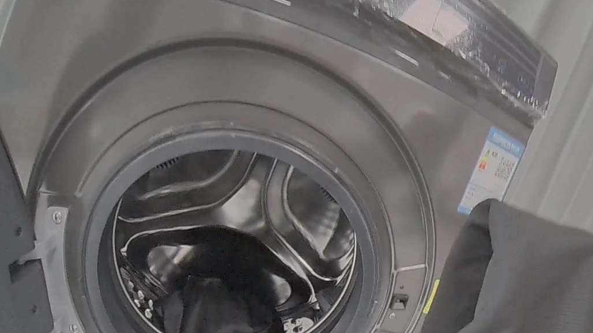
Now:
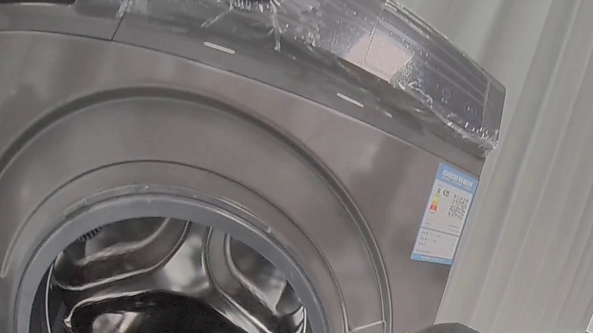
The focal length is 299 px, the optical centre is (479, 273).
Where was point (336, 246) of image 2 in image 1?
[392, 190]
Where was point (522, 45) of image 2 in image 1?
[578, 21]
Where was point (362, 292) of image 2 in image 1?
[409, 235]
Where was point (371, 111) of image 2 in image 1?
[430, 72]
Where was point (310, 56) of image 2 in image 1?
[385, 23]
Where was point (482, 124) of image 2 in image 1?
[533, 94]
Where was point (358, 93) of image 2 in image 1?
[421, 56]
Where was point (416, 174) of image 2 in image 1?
[468, 134]
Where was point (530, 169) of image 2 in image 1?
[577, 146]
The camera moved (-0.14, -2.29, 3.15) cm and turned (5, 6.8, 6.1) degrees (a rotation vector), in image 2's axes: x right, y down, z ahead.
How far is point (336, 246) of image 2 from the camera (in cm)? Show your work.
Match in image 1: (392, 190)
Lens distortion: too large to triangulate
Depth by eye ≈ 26.4 cm
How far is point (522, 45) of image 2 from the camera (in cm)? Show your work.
Match in image 1: (578, 21)
Lens distortion: too large to triangulate
Depth by eye ≈ 84.2 cm
